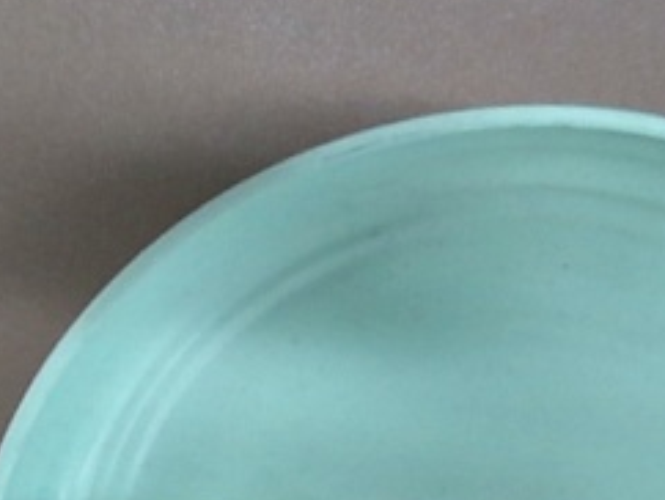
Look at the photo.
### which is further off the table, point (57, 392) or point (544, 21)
point (57, 392)

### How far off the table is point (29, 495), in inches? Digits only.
0.8

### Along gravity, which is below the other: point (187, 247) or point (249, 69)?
point (249, 69)

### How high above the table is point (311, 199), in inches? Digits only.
0.7

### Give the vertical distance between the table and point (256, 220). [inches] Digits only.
0.8

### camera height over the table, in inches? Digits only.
7.6

